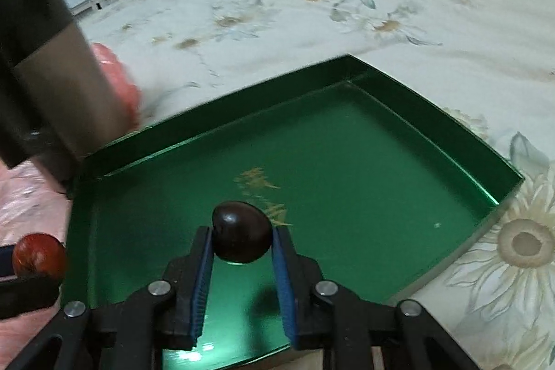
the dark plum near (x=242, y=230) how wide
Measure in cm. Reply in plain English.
Maybe 2.5 cm.
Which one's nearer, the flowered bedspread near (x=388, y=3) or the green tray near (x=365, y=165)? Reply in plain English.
The green tray is the nearer one.
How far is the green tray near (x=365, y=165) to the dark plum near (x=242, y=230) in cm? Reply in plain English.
About 13.1 cm.
